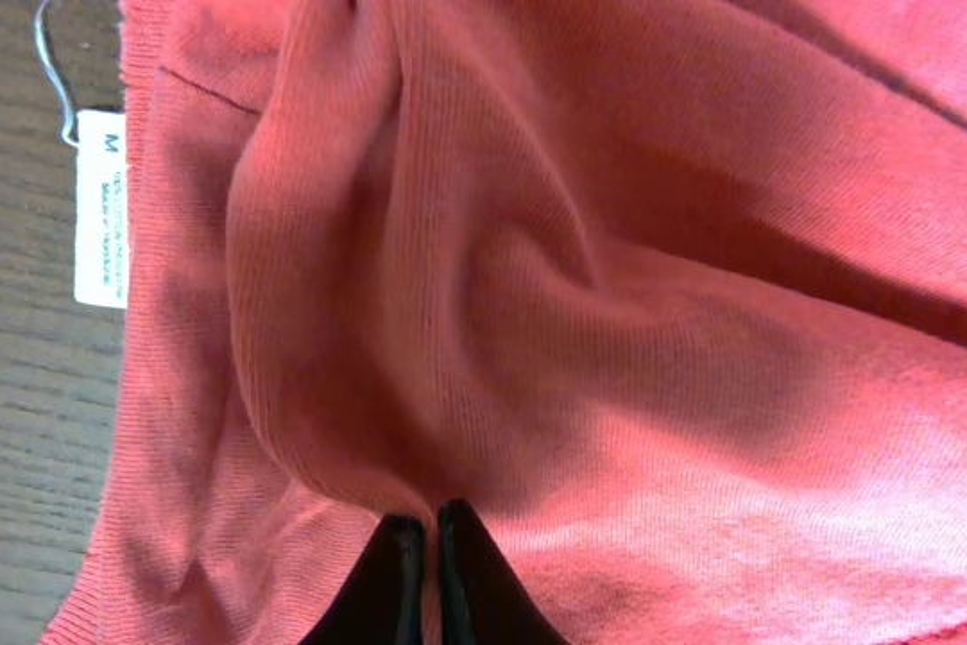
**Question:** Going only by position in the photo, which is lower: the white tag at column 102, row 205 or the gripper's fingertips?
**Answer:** the gripper's fingertips

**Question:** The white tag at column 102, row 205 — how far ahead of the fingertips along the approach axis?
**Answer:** 2.3 cm

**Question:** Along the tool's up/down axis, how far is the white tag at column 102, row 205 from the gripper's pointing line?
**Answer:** 4.8 cm up

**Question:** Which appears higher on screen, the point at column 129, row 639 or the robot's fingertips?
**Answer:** the robot's fingertips

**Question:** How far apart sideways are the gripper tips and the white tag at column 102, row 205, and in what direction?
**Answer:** 5.3 cm left

